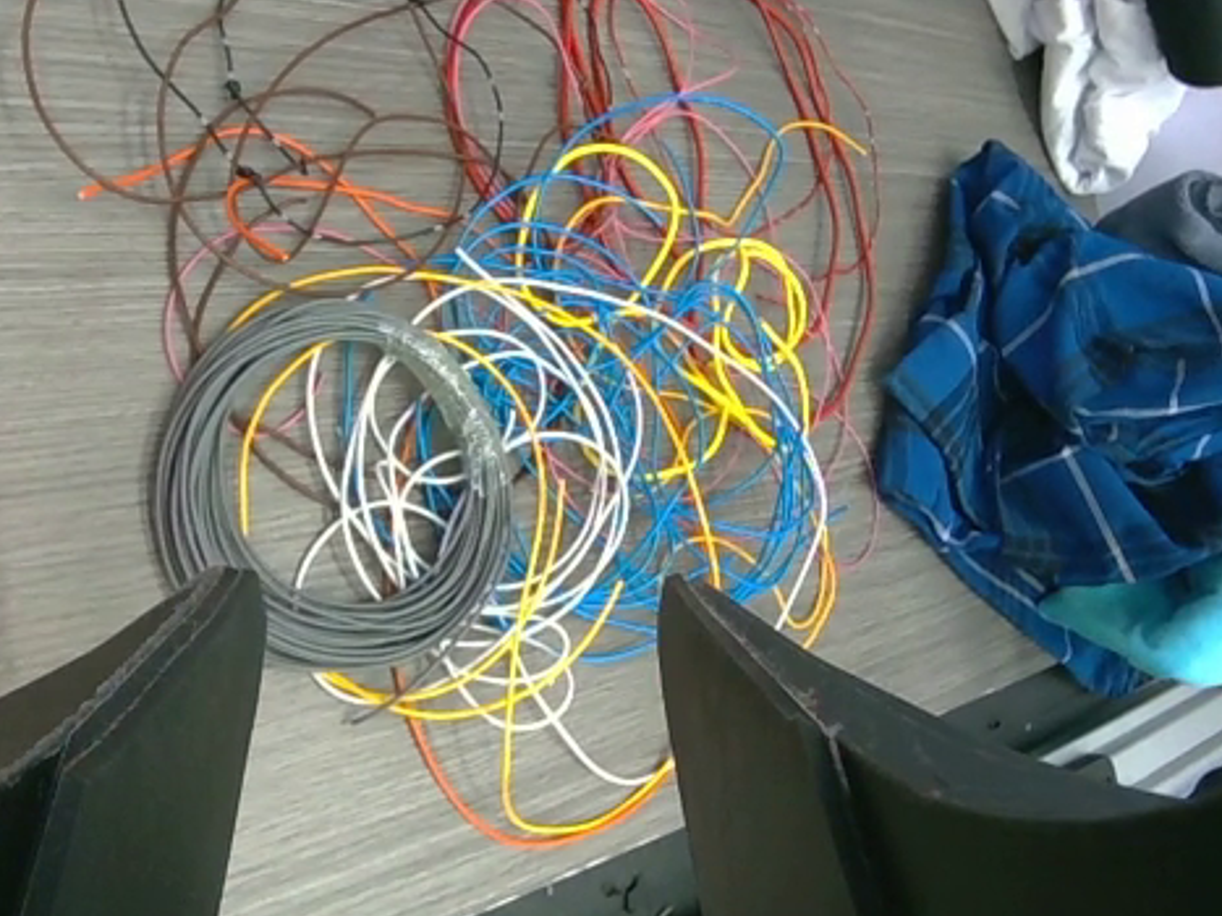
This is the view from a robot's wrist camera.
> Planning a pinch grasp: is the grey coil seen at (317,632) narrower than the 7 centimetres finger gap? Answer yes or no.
no
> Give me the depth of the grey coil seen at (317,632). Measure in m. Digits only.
0.321
